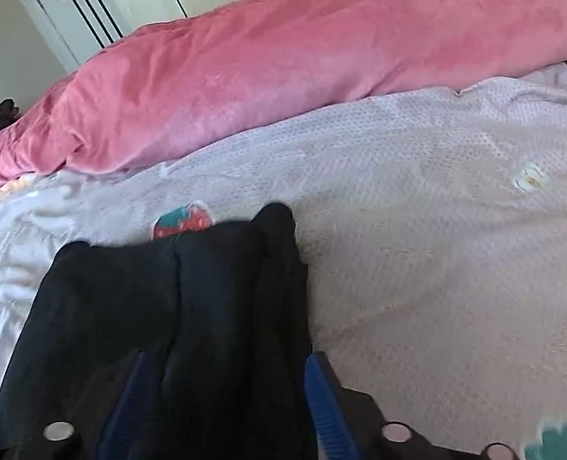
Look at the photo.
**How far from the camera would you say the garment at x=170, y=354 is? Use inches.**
It's about 6.4 in away.

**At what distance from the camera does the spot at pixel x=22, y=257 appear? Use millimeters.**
Somewhere near 379 mm.

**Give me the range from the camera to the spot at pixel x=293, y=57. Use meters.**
Roughly 0.317 m from the viewpoint.

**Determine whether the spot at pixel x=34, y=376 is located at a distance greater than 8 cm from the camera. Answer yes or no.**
yes

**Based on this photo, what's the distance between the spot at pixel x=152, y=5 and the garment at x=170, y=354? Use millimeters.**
Roughly 2651 mm.

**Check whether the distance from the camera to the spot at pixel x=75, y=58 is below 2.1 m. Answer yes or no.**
no

